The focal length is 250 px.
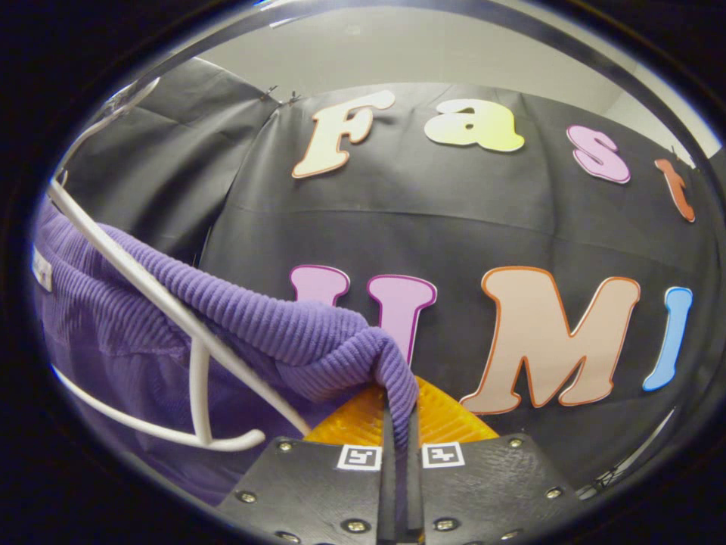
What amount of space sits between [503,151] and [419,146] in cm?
19.2

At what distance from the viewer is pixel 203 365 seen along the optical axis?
0.103 meters

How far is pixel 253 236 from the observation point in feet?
1.837

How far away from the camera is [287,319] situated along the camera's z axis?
102mm

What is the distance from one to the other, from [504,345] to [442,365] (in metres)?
0.113

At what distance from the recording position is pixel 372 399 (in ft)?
0.354

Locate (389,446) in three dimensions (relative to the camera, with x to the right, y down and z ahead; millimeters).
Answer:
(7, 76, 69)

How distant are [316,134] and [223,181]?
319mm

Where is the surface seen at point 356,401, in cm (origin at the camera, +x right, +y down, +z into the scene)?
(-0.6, 7.4, 10.7)

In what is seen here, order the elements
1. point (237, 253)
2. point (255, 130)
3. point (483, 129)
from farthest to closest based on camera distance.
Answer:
1. point (255, 130)
2. point (237, 253)
3. point (483, 129)

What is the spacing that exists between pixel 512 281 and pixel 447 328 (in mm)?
138

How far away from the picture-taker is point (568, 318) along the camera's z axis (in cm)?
28.4

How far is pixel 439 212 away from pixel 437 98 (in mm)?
473

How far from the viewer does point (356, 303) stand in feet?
1.457

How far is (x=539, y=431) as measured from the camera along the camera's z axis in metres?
0.273

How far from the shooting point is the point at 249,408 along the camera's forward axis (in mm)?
120

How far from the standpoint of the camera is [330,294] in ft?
1.522

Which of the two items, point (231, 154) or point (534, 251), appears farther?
point (231, 154)

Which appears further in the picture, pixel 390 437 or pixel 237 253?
pixel 237 253

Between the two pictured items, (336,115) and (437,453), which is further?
(336,115)

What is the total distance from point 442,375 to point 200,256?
0.707m

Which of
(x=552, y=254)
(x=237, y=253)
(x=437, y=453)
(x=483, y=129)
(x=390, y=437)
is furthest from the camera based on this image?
(x=237, y=253)

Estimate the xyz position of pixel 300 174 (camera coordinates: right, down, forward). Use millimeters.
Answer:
(-169, -286, 566)
